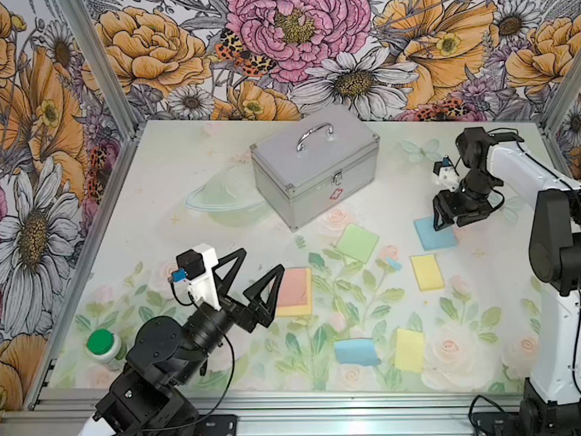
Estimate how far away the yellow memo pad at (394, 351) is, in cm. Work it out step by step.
Endpoints: (394, 373), (395, 329)
Actual span ≈ 8.0 cm
Span in the image = √((395 - 394)² + (373 - 329)²) = 44 px
Focal length ≈ 440 px
Depth = focal length × actual span / span in the image = 440 × 8.0 / 44 = 80.0 cm
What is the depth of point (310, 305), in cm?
90.2
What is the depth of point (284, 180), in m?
0.914
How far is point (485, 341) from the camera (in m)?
0.866
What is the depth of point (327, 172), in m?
0.944
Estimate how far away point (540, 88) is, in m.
1.196
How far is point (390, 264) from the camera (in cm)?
96.9
